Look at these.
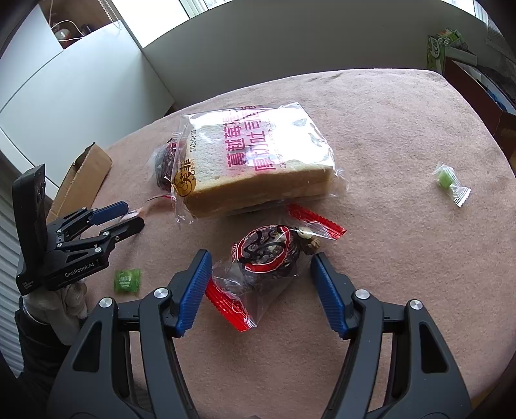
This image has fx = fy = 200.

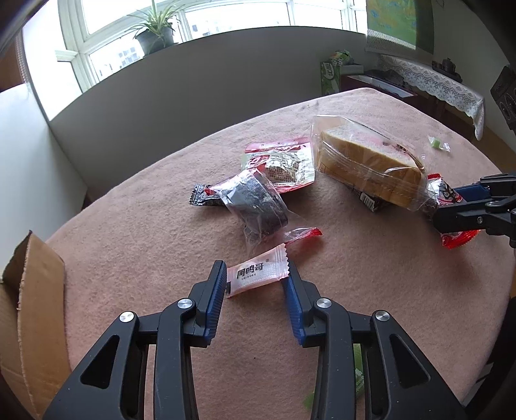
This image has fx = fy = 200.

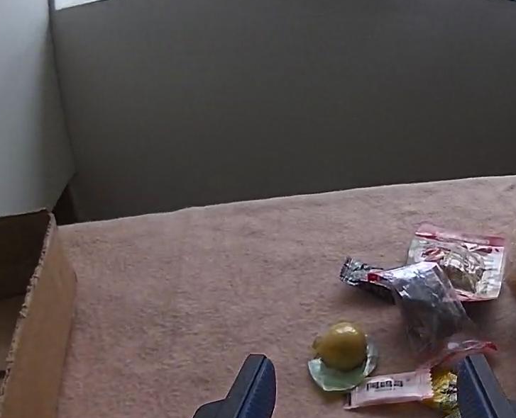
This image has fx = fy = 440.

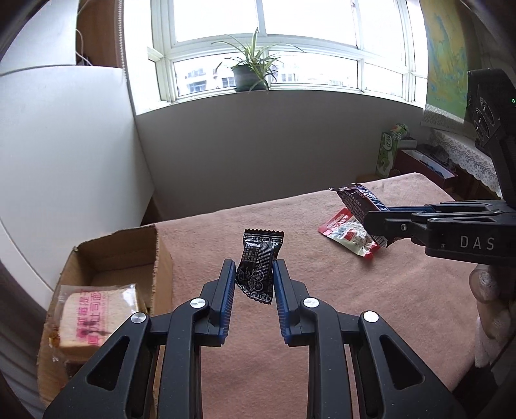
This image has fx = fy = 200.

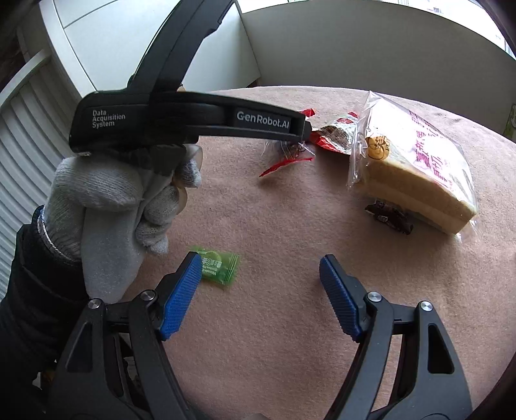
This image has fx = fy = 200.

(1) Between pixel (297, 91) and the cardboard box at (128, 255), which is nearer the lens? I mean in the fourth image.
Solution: The cardboard box at (128, 255).
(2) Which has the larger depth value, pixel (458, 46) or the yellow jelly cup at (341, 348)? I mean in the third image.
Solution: Pixel (458, 46).
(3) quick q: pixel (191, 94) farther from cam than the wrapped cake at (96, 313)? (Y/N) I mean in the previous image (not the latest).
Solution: Y.
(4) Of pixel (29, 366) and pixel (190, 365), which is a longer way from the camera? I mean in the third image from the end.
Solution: Pixel (190, 365).
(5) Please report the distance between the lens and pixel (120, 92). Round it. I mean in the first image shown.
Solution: Around 19 inches.
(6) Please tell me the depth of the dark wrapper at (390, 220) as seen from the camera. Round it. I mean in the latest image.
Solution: Around 5 inches.
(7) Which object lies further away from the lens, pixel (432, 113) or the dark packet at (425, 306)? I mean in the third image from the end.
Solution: Pixel (432, 113).
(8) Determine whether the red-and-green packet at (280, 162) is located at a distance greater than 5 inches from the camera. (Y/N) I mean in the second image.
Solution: Y.
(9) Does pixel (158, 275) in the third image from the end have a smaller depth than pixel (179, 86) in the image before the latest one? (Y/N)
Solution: Y.
